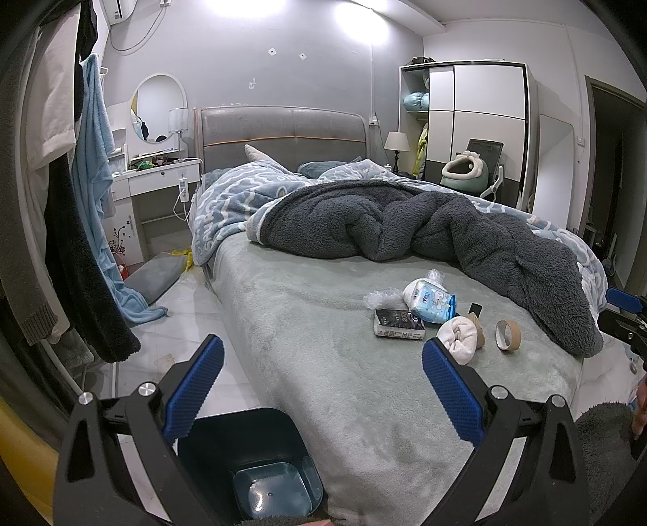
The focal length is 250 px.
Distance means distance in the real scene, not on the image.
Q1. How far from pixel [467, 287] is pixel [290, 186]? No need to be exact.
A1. It comes to 58 cm.

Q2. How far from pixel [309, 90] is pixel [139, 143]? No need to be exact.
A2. It comes to 145 cm.

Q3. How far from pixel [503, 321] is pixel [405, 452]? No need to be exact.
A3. It comes to 25 cm.

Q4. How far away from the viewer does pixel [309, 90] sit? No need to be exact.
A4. Pixel [309, 90] sits about 177 cm away.

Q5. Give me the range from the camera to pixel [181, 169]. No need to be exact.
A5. Looks like 128 cm.

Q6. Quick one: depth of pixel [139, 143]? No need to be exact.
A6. Pixel [139, 143] sits about 123 cm away.

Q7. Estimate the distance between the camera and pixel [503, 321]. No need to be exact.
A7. I'd say 30 cm.

